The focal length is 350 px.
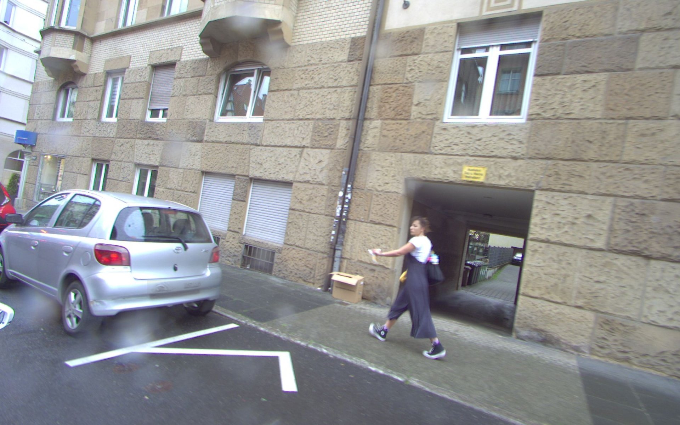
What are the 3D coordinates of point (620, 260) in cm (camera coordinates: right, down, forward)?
(393, 52, 492)

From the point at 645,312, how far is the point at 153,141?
12286 millimetres

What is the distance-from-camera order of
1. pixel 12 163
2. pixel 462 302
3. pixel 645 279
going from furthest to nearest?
pixel 12 163 > pixel 462 302 > pixel 645 279

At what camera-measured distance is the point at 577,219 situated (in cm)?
519

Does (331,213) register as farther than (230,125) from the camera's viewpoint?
No

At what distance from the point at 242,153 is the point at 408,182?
14.6ft

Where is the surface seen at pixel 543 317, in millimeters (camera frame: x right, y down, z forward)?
(3058, 1395, 5292)

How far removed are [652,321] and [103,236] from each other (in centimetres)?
681

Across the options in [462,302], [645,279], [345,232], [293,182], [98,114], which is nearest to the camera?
[645,279]

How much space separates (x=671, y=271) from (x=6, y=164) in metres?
42.8

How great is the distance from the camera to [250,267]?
851 cm

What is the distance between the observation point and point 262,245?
8.27 metres

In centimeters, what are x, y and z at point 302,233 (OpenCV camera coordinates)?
(-88, 25, 780)

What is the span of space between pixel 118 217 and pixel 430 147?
5015 mm

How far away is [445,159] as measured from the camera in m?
6.24

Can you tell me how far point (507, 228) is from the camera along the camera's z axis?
14142mm

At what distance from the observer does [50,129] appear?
1500 cm

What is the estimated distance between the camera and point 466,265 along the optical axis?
17006mm

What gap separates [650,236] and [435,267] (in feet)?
10.00

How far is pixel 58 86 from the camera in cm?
1498

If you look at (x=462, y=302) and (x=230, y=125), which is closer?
(x=230, y=125)

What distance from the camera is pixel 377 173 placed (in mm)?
6902
